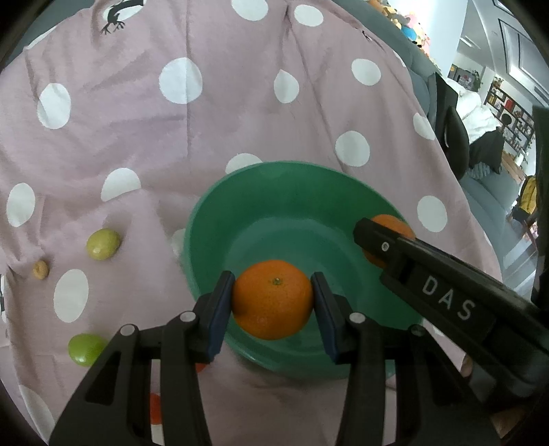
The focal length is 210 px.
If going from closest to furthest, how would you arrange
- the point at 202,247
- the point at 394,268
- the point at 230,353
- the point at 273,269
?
the point at 394,268 < the point at 273,269 < the point at 230,353 < the point at 202,247

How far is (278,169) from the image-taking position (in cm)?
21.9

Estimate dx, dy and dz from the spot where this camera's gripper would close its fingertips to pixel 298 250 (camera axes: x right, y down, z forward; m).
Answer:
(0.027, -0.006, 0.110)

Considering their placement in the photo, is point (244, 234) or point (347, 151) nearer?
point (244, 234)

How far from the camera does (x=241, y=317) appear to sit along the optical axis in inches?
3.90

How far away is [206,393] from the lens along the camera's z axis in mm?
122

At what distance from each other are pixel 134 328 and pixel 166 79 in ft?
0.967

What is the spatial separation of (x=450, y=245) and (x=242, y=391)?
1.275ft

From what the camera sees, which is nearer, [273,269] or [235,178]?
[273,269]

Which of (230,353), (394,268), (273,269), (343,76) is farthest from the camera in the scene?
(343,76)

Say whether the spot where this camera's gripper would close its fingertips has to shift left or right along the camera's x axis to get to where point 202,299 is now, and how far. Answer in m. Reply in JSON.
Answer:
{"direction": "left", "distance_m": 0.034}

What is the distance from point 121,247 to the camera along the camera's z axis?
0.199 metres

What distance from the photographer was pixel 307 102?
1.148 ft

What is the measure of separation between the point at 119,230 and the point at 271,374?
0.229 meters

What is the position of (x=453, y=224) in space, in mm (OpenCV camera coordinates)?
(331, 0, 288)

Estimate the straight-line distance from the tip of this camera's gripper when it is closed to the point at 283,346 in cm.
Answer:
7.7

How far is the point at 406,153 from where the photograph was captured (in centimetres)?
33.0

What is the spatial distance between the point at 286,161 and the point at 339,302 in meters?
0.166

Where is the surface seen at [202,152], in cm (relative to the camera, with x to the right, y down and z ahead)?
(-11.5, -11.4, 30.8)

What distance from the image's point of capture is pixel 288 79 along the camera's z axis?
0.329 metres

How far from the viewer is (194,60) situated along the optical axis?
0.212m

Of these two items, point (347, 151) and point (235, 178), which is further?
point (347, 151)

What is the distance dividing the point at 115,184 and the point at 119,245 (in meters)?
0.111

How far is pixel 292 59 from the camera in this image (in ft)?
1.033

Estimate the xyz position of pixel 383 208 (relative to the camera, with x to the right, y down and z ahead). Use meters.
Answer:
(0.119, -0.018, 0.208)

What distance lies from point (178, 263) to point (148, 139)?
20.2 cm

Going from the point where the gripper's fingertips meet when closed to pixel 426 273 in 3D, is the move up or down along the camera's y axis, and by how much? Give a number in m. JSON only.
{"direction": "up", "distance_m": 0.020}
